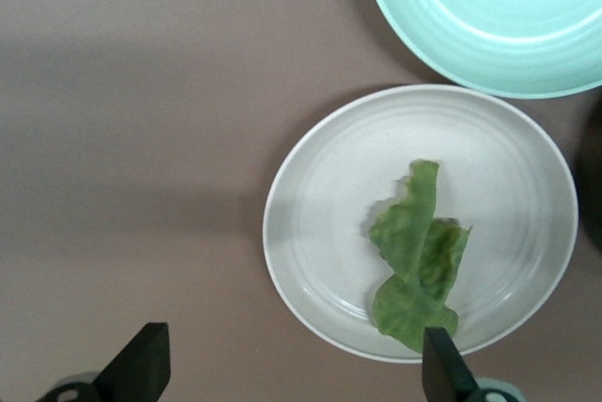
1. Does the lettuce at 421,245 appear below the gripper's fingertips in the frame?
No.
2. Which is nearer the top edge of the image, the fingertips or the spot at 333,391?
The fingertips.
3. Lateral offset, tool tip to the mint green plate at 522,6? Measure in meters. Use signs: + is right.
0.121
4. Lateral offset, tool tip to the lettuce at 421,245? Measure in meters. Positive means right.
0.068
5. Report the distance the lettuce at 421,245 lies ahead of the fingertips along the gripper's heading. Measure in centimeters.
9.5
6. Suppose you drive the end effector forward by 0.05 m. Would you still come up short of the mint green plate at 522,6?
Yes.
